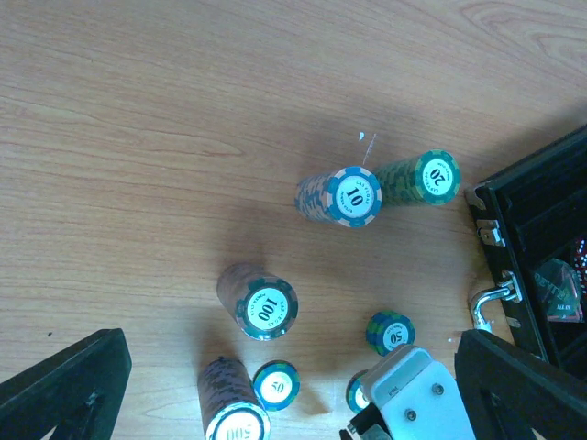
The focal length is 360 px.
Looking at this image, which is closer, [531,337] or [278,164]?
[278,164]

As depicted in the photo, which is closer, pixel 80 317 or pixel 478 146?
pixel 80 317

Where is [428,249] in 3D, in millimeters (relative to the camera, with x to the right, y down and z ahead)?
(130, 26, 336)

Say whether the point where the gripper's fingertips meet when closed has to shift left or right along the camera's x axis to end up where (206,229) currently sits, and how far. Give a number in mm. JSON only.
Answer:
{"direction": "left", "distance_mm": 64}

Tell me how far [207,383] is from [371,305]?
5.98 inches

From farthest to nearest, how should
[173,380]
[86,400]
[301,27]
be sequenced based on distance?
1. [301,27]
2. [173,380]
3. [86,400]

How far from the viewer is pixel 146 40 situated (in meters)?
0.254

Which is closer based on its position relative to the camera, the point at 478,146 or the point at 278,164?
the point at 278,164

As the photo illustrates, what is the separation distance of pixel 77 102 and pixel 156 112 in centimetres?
5.1

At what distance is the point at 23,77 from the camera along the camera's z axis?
0.231m

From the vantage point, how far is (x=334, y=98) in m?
0.300

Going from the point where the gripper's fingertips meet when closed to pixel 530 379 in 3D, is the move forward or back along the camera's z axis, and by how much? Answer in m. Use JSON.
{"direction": "back", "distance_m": 0.029}

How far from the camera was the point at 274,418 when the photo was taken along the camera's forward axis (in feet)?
0.962

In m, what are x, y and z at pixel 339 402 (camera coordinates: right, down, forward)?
(0.043, 0.158, 0.312)

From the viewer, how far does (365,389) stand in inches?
7.71

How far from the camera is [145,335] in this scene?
10.22 inches

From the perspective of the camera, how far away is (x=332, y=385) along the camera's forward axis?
309 mm

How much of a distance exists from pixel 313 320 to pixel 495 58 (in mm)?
312

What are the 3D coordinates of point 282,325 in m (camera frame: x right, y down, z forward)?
(-0.004, 0.064, 0.221)

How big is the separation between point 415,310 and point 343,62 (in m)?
0.231

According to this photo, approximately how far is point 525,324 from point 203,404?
1.013 ft

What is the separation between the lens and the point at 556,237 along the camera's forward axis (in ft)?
1.142

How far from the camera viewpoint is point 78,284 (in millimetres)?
245

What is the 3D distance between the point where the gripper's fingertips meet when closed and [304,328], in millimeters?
212

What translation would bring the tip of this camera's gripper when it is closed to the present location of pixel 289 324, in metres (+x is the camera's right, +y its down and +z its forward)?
(-0.001, 0.029, 0.127)

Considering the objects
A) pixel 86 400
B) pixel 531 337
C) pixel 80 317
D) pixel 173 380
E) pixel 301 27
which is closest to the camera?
pixel 86 400

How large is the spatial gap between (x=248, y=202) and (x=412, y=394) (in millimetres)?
172
